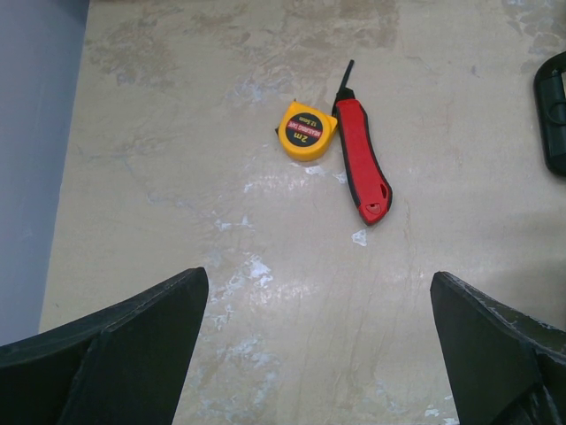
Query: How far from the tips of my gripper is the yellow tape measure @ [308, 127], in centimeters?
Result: 28.6 cm
